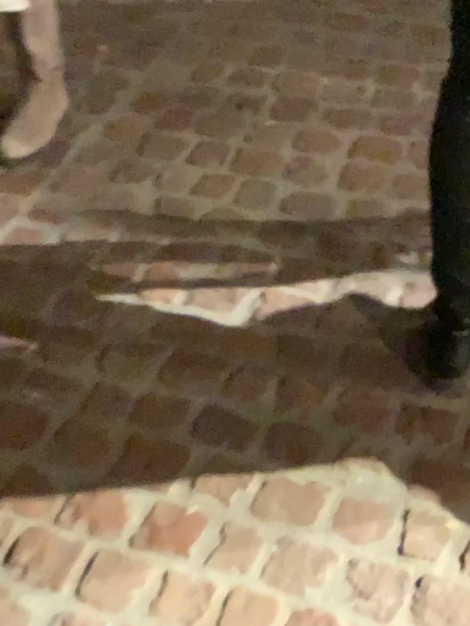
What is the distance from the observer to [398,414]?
1787 mm

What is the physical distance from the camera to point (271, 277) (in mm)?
2080

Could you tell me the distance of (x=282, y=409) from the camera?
1.81m

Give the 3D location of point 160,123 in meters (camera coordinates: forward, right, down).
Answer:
(2.51, -0.16, -0.41)

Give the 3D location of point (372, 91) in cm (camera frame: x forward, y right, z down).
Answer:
(258, 30, -48)

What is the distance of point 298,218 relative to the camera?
7.28ft

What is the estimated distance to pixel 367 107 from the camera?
99.4 inches

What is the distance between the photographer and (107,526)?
1.63 m

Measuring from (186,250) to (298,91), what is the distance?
0.62 m

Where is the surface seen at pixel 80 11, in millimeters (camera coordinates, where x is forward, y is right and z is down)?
(2916, -385, -744)

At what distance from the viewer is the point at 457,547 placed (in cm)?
158

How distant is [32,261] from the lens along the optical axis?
214cm

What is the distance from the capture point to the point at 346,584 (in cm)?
154
